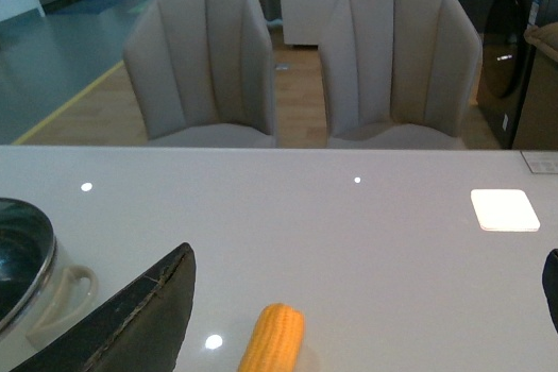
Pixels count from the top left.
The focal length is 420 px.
Input: Required end-effector translation to the corn?
1. right 69 millimetres, up 277 millimetres and forward 168 millimetres
2. left 69 millimetres, down 277 millimetres and forward 168 millimetres
3. left 69 millimetres, up 277 millimetres and forward 168 millimetres
4. right 69 millimetres, down 277 millimetres and forward 168 millimetres
Output: 2.
Input: Which side would I find the pot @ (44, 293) on relative to my fingers, left or right?
1. left
2. right
Output: 1.
Input: Quick check: fingertips to the pot, along the approach axis, how far?
1. 99 millimetres
2. 182 millimetres
Output: 2.
